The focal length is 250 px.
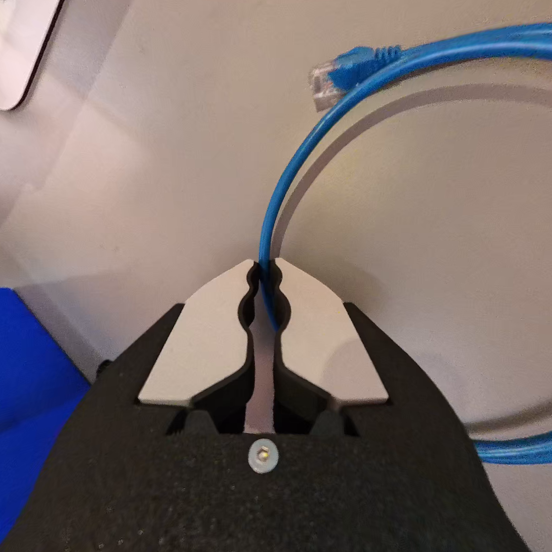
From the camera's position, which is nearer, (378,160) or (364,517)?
(364,517)

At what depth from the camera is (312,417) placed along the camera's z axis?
0.069 meters

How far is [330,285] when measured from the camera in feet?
0.447

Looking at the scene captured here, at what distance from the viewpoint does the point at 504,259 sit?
0.369 ft

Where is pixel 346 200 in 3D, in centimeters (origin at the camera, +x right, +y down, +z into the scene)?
(3.7, -3.8, 13.3)

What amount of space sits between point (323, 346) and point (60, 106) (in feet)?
0.885

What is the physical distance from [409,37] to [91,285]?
0.250 meters

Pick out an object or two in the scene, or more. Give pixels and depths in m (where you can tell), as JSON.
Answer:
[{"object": "blue cord", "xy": [295, 163]}, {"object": "grey table", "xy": [163, 176], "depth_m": 0.169}]

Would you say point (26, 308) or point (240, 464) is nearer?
point (240, 464)

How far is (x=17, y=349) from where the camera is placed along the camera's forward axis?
183 mm

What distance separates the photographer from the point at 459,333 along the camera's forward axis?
119 mm

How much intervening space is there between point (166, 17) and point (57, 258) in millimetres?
194

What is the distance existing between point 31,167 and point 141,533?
0.289m

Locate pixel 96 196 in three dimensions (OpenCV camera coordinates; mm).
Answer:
(-137, -59, 189)

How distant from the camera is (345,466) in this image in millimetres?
47

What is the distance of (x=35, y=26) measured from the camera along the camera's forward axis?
19.6cm

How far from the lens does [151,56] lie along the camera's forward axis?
16.8 cm

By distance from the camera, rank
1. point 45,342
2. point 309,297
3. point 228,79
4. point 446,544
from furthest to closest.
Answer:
point 45,342 > point 228,79 > point 309,297 > point 446,544
